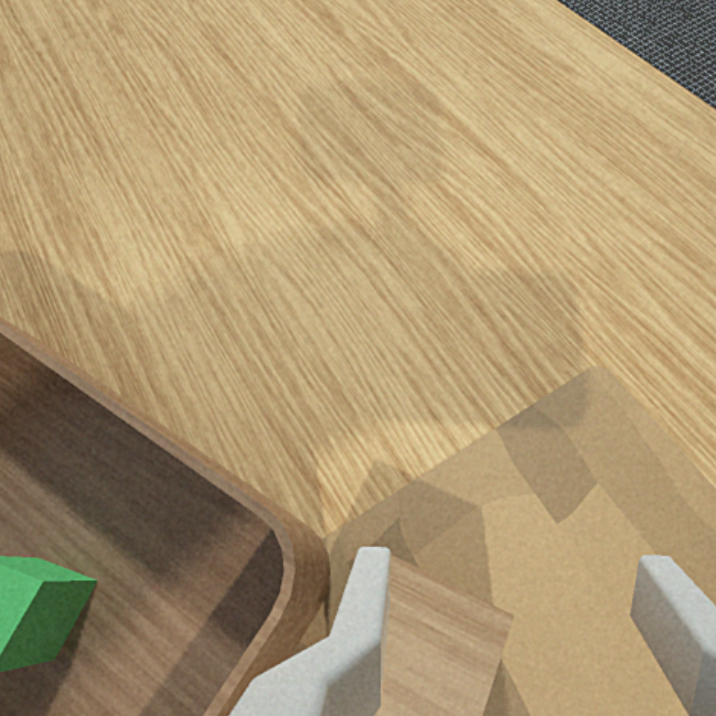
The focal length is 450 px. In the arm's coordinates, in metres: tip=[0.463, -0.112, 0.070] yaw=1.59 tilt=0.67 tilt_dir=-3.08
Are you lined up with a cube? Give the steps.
Cube: at (436, 658)
Where the gripper would land, going straight down: (467, 580)
Error right in the picture ≈ -0.017 m
Error up in the picture ≈ -0.027 m
Picture right, in the arm's axes = (cos(yaw), sin(yaw)) = (cos(1.59), sin(1.59)) = (-0.019, 1.000)
Picture up, in the arm's axes = (-sin(yaw), cos(yaw)) = (-1.000, -0.019)
Move = error right × picture right + error up × picture up = -0.017 × (-0.019, 1.000) + (-0.027) × (-1.000, -0.019) = (0.027, -0.016) m
Goal = tip + move = (0.463, -0.112) + (0.027, -0.016) = (0.490, -0.128) m
Distance to move = √(0.027² + (-0.016)²) = 0.031 m
Lined up (within 0.02 m)? 0.031 ≥ 0.02, so no
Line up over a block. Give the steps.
Block: at (32, 610)
Where the gripper would land, going straight down: (467, 580)
Error right in the picture ≈ -0.195 m
Error up in the picture ≈ -0.018 m
Picture right, in the arm's axes = (cos(yaw), sin(yaw)) = (cos(1.59), sin(1.59)) = (-0.019, 1.000)
Picture up, in the arm's axes = (-sin(yaw), cos(yaw)) = (-1.000, -0.019)
Move = error right × picture right + error up × picture up = -0.195 × (-0.019, 1.000) + (-0.018) × (-1.000, -0.019) = (0.022, -0.195) m
Goal = tip + move = (0.463, -0.112) + (0.022, -0.195) = (0.485, -0.307) m
Distance to move = √(0.022² + (-0.195)²) = 0.196 m
Lined up already (within 0.02 m)? 0.196 ≥ 0.02, so no
